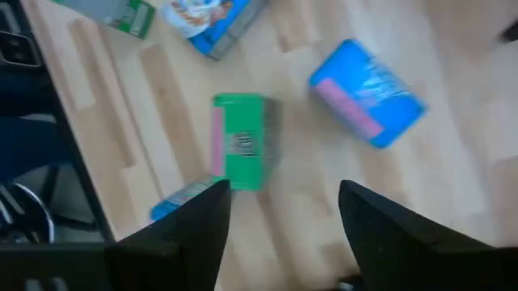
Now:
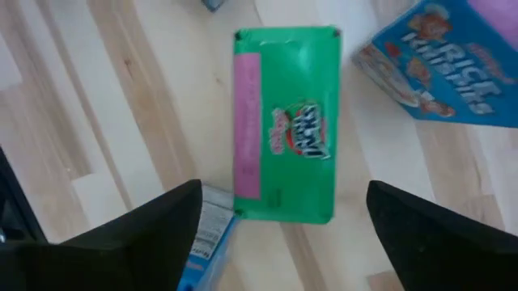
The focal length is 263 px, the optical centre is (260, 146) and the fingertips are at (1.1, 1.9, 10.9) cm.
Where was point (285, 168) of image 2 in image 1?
[237, 161]
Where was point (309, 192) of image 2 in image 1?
[247, 173]
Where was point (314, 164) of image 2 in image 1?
[250, 160]
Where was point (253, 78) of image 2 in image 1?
[221, 120]
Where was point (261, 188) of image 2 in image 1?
[225, 171]
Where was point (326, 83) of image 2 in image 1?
[255, 123]
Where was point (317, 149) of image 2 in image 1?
[252, 152]
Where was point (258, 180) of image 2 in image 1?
[224, 167]
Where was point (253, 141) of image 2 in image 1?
[221, 149]
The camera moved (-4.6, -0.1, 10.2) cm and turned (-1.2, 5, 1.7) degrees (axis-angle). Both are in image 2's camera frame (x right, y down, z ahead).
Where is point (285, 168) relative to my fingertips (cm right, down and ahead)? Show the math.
Same point in image 1: (237, 161)
Lens distortion: small
Corrected for the turn = (237, 161) rotated by (1.2, -5, -1.7) degrees = (214, 157)
Disparity in x = 214 − 285 = -71 px
Pixels from centre = 214 − 260 = -46 px
Depth = (focal length × move right − pixels from centre × move ahead) / disparity = (263 × (-4.6) − (-46) × 10.2) / (-71) = (-1209.8 − (-469.2)) / (-71) = -740.6 / (-71) = 10.4 cm
Right of the camera = (x − centre x) × depth / focal length = (285 − 260) × 10.4 / 263 = 1.0 cm
Down from the camera = (y − centre y) × depth / focal length = (168 − 146) × 10.4 / 263 = 0.9 cm
From the fingertips = (right, down, depth) − fingertips = (1.0, 0.9, 10.4) − (1.1, 1.9, 10.9) = (-0.1, -1.0, -0.5) cm
Would the fingertips close on that exact spot? maybe
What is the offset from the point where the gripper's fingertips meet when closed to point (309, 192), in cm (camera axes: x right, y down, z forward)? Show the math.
Same point in image 1: (247, 173)
Lens distortion: small
Corrected for the turn = (247, 173) rotated by (1.2, -5, -1.7) degrees = (225, 168)
Disparity in x = 225 − 309 = -84 px
Pixels from centre = 225 − 260 = -35 px
Depth = (focal length × move right − pixels from centre × move ahead) / disparity = (263 × (-4.6) − (-35) × 10.2) / (-84) = (-1209.8 − (-357)) / (-84) = -852.8 / (-84) = 10.2 cm
Right of the camera = (x − centre x) × depth / focal length = (309 − 260) × 10.2 / 263 = 1.9 cm
Down from the camera = (y − centre y) × depth / focal length = (192 − 146) × 10.2 / 263 = 1.8 cm
From the fingertips = (right, down, depth) − fingertips = (1.9, 1.8, 10.2) − (1.1, 1.9, 10.9) = (0.8, -0.1, -0.7) cm
Would the fingertips close on that exact spot? yes
